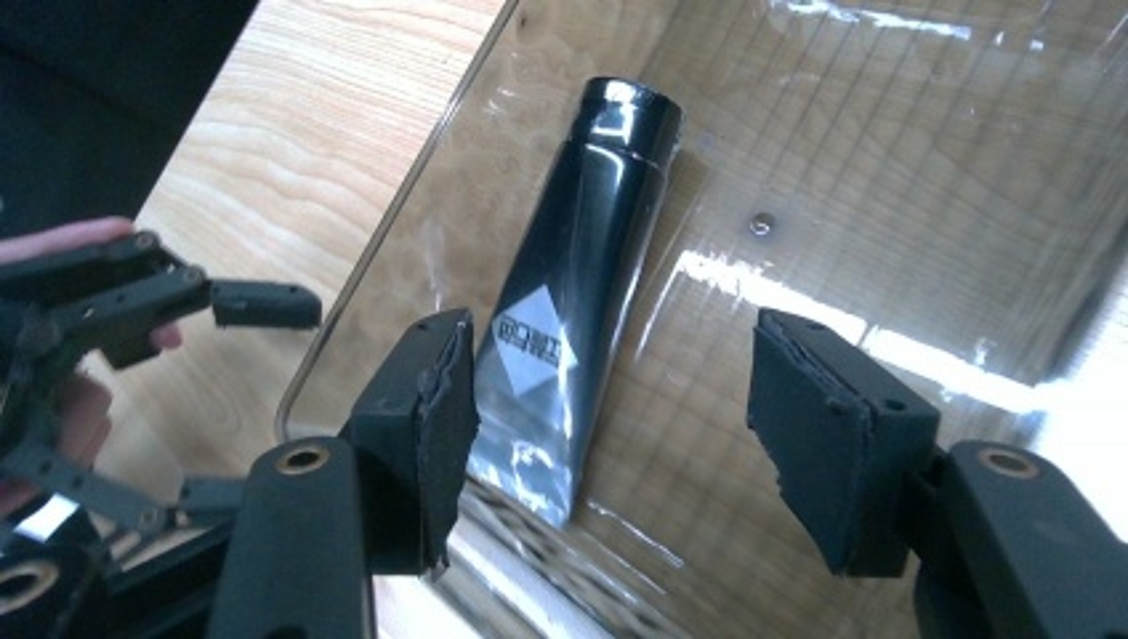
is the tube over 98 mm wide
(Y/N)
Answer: N
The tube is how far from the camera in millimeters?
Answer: 192 mm
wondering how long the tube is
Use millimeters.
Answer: 143 mm
